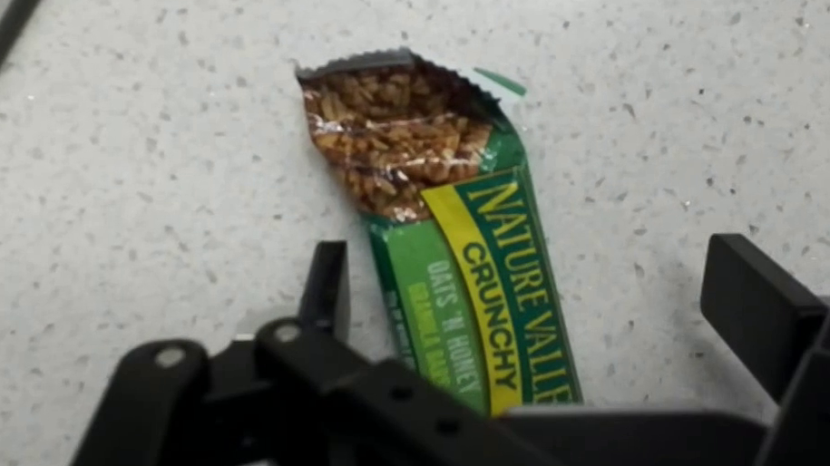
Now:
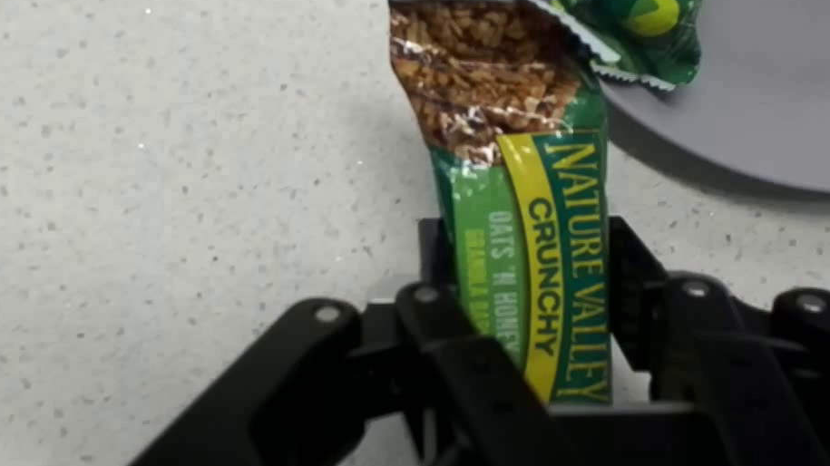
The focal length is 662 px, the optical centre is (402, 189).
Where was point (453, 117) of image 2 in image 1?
moved
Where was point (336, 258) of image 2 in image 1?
[591, 120]
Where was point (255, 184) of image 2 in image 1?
[490, 27]
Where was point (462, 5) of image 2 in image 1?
moved
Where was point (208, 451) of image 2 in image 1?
on the gripper
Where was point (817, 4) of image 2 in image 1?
out of view
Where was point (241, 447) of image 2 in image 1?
on the gripper
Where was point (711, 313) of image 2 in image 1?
on the gripper
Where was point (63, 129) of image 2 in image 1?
out of view
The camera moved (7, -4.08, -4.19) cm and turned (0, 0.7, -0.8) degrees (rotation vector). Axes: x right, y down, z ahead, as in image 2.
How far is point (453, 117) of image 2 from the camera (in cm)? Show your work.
In image 1: it moved, so can't triangulate
Depth by eye ≈ 15.1 cm
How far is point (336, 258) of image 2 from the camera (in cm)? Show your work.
In image 1: (591, 120)
Lens distortion: small
With the camera's turn undone = (591, 120) rotated by (0, -0.7, 0.8) degrees = (583, 123)
Shift in x = 583 - 336 = 247 px
Pixels from centre = 583 - 402 = 181 px
Depth = (focal length * move right - pixels from centre * move ahead) / shift = (662 * 7 - 181 * (-4.19)) / 247 = (4634 - (-758.39)) / 247 = 5392.39 / 247 = 21.8 cm
